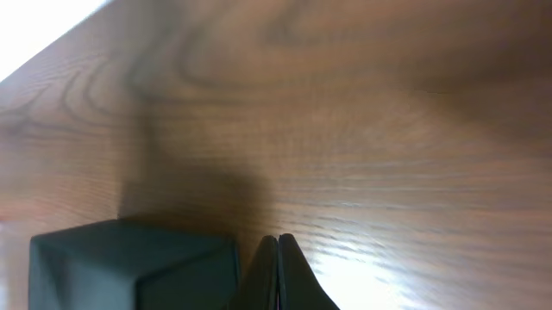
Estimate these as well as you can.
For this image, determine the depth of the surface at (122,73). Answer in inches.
Approximately 12.7 in.

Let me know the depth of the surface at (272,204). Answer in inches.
Close to 8.1 in.

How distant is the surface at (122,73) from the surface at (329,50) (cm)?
About 25.8 cm, straight-line.

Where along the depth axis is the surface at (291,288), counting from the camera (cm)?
The camera is 6.2 cm from the surface at (291,288).

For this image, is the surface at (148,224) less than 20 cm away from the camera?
No

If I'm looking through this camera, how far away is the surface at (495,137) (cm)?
Looks like 12.9 cm.

